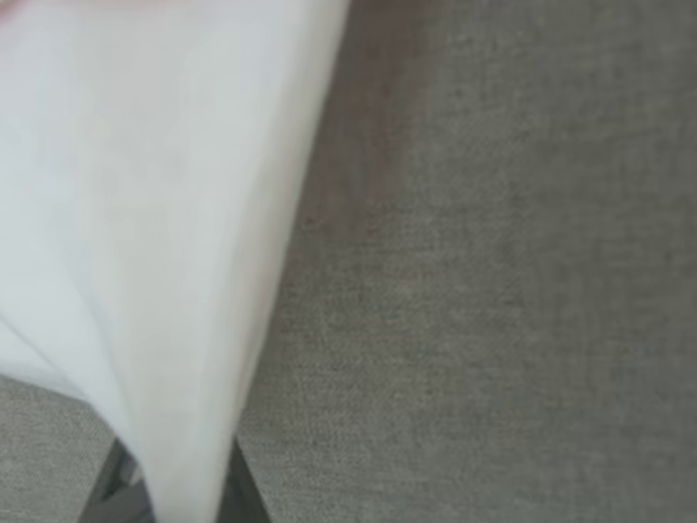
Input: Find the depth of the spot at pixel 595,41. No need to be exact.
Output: about 11 centimetres
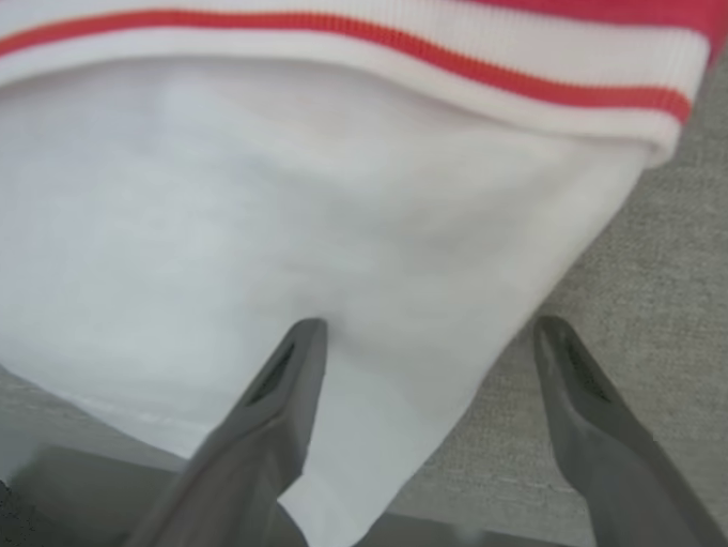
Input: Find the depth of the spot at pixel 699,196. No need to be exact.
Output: about 9 centimetres
